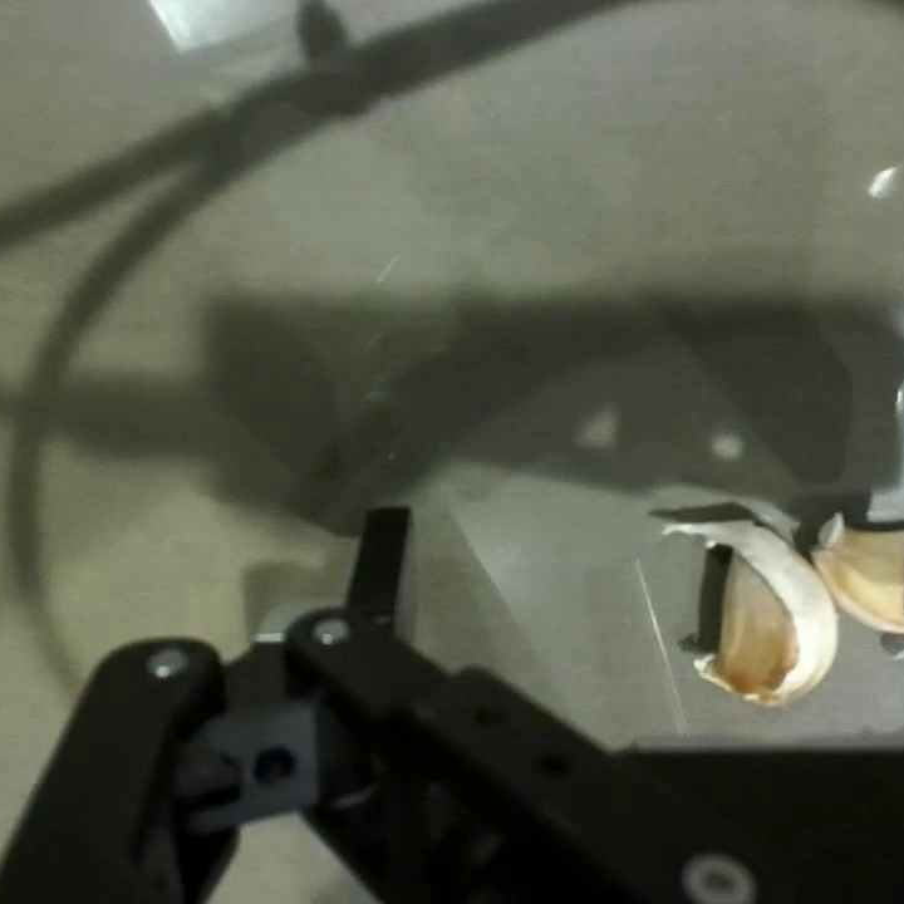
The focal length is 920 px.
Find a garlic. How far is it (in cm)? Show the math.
Location: (767, 667)
Edge pixels: (739, 521), (782, 703)
Apparent size = sqrt((782 - 739)**2 + (703 - 521)**2) = 187 px
Actual size ~ 3.8 cm
Depth = focal length * actual size / apparent size = 920 * 3.8 / 187 = 18.7 cm
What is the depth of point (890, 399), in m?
0.173
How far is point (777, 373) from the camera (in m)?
0.171
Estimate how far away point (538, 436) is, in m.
0.175
